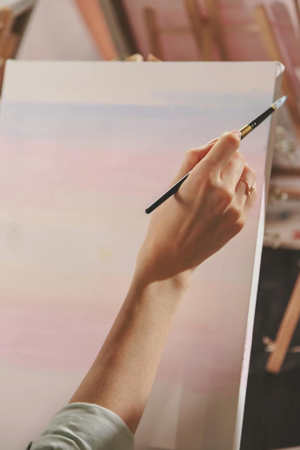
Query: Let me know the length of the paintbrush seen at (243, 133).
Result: around 0.175 m
